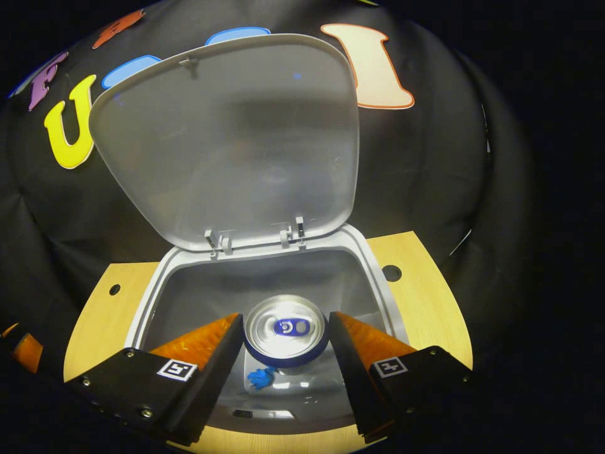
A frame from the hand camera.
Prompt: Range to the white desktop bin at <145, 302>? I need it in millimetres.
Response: Its depth is about 132 mm.

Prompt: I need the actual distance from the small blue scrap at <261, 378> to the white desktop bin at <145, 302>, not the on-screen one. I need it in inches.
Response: Approximately 9.1 in.

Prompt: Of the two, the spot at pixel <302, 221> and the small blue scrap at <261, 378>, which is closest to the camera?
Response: Closer: the spot at pixel <302, 221>

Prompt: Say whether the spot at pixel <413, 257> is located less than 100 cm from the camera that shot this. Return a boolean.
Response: True

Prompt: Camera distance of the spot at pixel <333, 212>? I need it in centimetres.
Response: The depth is 18.6 cm.

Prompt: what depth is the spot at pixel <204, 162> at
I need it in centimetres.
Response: 13.1 cm from the camera.

